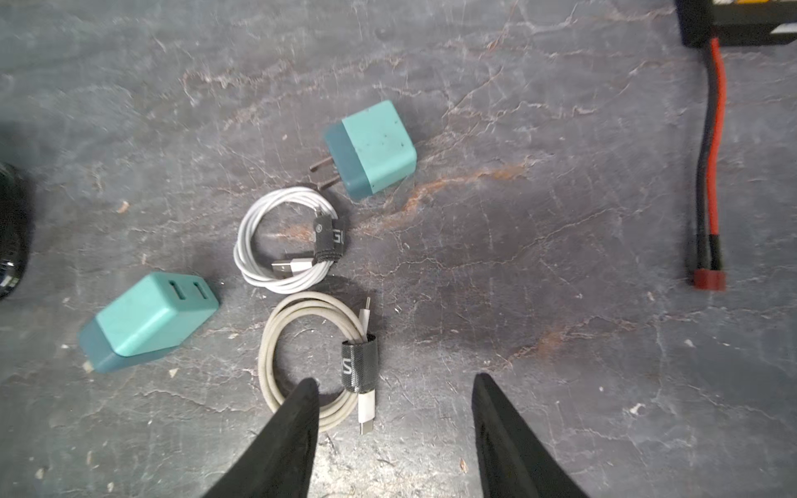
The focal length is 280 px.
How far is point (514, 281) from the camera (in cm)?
17.1
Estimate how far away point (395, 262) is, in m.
0.177
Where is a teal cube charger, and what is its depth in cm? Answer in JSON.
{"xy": [142, 325], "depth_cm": 13.9}
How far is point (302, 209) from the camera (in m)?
0.187
